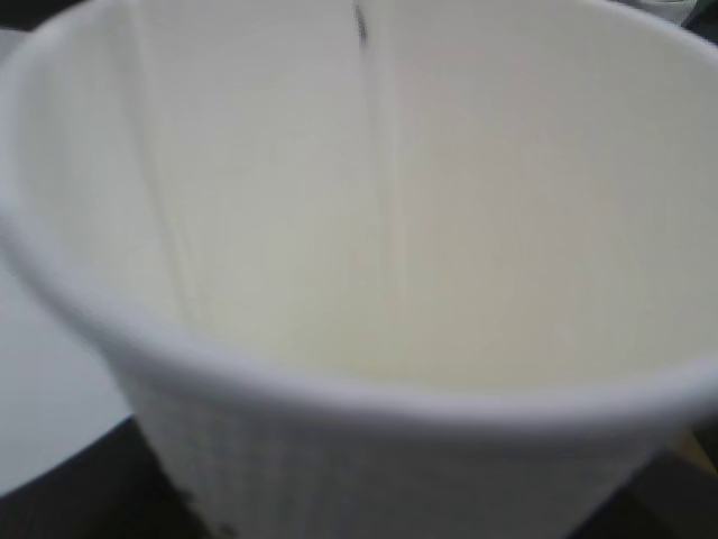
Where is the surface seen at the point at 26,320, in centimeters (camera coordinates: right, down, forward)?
(-21.9, 4.6, 36.7)

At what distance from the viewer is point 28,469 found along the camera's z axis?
0.280 meters

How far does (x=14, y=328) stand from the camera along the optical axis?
1.182ft

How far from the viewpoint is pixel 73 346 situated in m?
0.350

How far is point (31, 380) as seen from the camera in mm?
326

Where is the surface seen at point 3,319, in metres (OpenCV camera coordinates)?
(-0.233, 0.045, 0.366)

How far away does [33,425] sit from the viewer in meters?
0.301

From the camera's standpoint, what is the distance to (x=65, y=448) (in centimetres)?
28.8

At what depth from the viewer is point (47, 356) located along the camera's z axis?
0.341 m

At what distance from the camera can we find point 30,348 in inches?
13.62
